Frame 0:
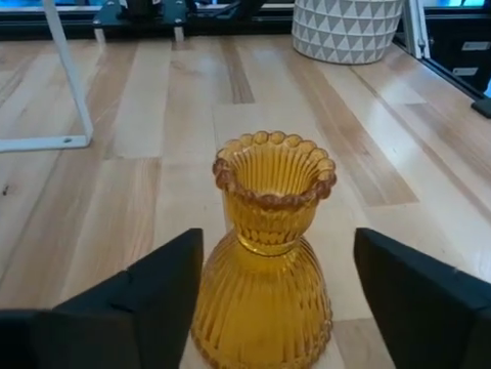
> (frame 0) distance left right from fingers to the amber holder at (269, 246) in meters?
Left: 0.004 meters
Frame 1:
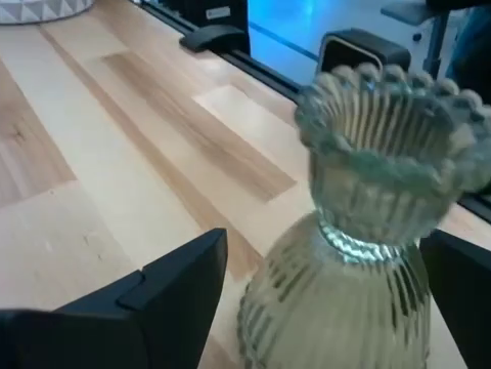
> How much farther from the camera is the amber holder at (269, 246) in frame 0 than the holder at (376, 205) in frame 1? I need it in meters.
0.048 meters
